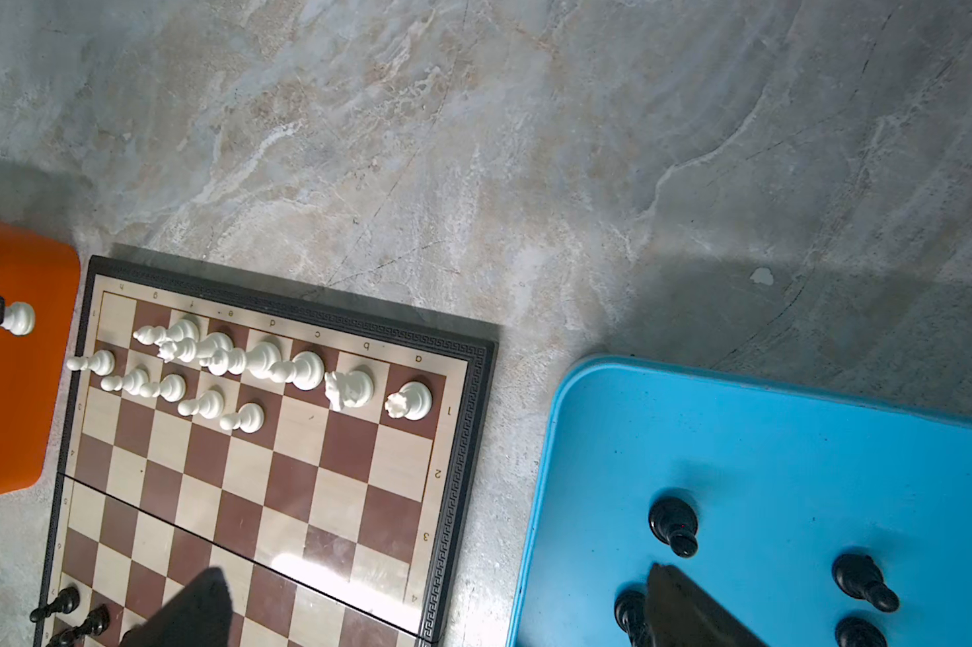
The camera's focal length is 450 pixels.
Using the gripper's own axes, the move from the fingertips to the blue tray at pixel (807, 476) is 159 millimeters right, 47 millimeters down and 80 millimeters forward.
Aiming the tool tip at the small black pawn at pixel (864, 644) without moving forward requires 168 millimeters right and 90 millimeters down.
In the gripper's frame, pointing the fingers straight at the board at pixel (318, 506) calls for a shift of 62 millimeters left and 103 millimeters down.
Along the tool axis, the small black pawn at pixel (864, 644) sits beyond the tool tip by 41 millimeters.
